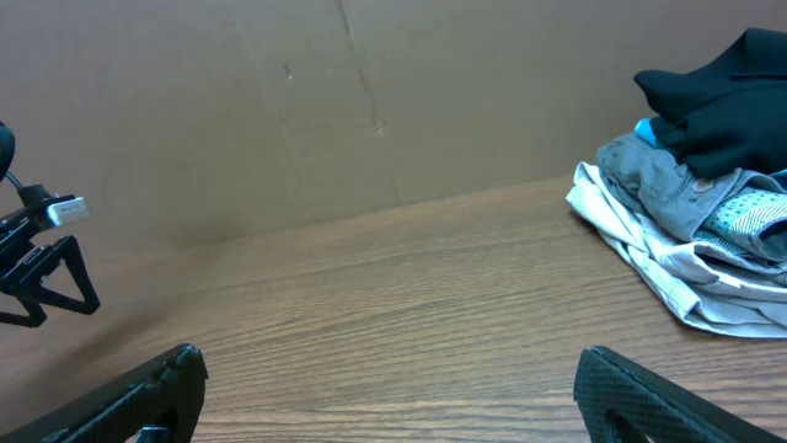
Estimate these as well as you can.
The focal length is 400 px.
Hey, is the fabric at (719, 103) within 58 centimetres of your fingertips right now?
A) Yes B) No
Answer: A)
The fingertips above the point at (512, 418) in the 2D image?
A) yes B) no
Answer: A)
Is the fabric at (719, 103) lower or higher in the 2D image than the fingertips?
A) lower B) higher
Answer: B)
